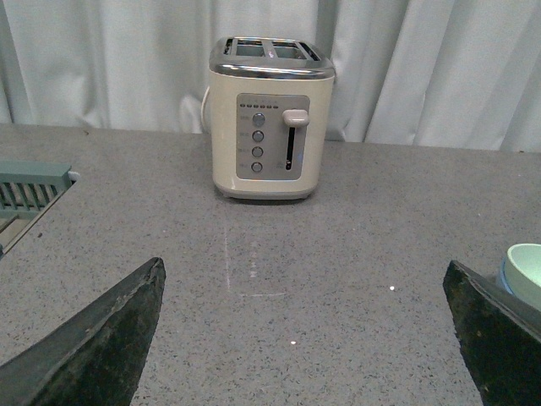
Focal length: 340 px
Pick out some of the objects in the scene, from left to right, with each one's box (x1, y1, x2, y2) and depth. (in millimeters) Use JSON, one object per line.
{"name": "white curtain", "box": [0, 0, 541, 151], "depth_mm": 631}
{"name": "green dish rack", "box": [0, 161, 72, 258], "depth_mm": 546}
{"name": "cream toaster", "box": [209, 37, 335, 200], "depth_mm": 395}
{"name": "light green bowl", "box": [505, 244, 541, 311], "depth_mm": 347}

